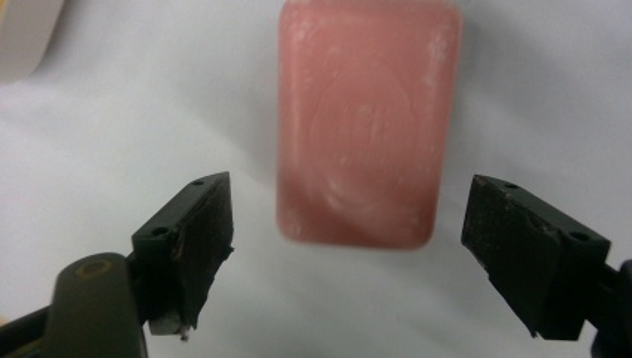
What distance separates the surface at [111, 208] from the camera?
14.0 centimetres.
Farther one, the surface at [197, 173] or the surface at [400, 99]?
The surface at [197, 173].
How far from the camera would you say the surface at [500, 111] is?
12.2 centimetres.
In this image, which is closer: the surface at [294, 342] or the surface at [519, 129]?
The surface at [519, 129].
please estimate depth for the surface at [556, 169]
12.7 centimetres.
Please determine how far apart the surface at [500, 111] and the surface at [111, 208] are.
16.5 centimetres.
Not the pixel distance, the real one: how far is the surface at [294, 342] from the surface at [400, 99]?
12.4 centimetres.
